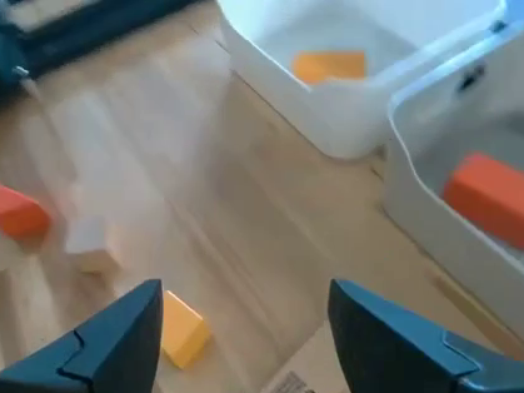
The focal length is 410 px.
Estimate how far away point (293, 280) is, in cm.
27.7
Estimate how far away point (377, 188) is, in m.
0.308
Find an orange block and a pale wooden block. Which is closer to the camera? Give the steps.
Orange block: at (517, 207), depth: about 24.2 cm
Pale wooden block: at (88, 245), depth: about 27.9 cm
Compare the depths: 24.2 < 27.9
Closer: orange block
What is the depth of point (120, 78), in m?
0.431
